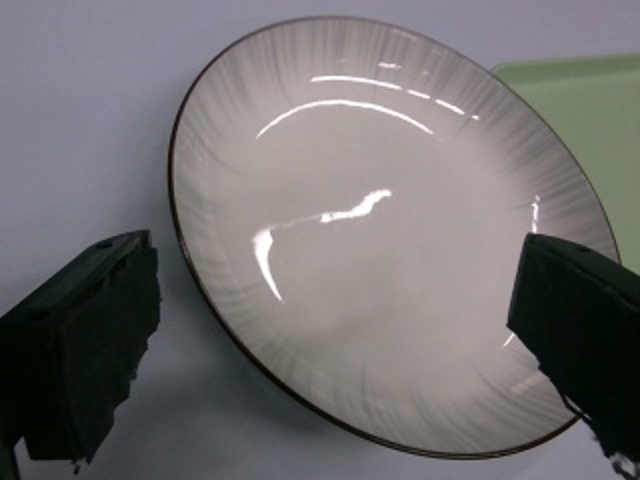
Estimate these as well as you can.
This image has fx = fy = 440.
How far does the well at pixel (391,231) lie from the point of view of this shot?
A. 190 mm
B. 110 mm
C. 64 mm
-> A.
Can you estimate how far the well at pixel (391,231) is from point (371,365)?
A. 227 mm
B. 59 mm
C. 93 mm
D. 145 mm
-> B.
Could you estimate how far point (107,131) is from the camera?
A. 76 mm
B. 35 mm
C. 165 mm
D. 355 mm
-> C.
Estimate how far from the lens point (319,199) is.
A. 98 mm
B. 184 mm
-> B.
